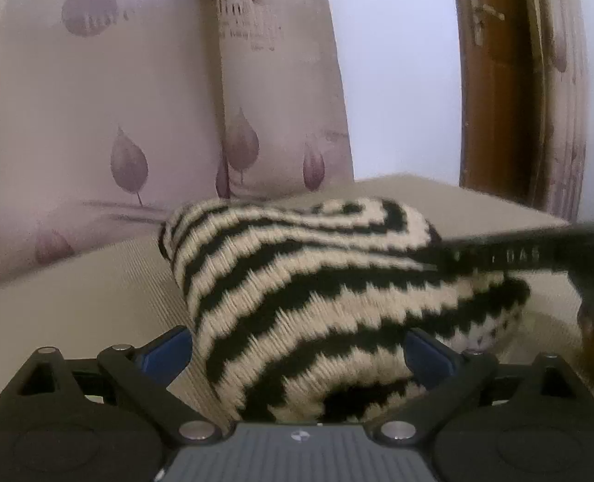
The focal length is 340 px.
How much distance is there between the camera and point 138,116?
0.406 m

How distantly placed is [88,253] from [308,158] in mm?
370

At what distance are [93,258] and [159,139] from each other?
0.181m

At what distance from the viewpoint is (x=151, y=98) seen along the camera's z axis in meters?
0.406

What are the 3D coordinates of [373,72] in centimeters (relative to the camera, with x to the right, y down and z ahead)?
(14.3, -32.0, 58.9)

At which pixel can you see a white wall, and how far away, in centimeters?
[395, 56], 60.2 centimeters

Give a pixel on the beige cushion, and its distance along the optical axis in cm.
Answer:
(49, 301), 30.5 cm

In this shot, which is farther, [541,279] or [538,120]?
[538,120]

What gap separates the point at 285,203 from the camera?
52.5 cm

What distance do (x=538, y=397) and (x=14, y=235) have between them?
0.511 m

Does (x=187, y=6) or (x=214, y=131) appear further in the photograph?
(x=214, y=131)

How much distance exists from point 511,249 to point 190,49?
44.2cm

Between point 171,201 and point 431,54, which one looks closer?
point 171,201

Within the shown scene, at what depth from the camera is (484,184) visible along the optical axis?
3.015ft

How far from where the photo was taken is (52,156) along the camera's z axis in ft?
1.151

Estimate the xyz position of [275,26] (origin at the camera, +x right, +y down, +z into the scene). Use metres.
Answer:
(-0.032, -0.310, 0.433)

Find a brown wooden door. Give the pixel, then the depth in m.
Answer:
(501, 79), 0.786 m

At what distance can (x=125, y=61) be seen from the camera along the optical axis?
36.5 centimetres

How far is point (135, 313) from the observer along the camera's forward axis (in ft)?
0.940

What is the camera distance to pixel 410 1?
566 millimetres
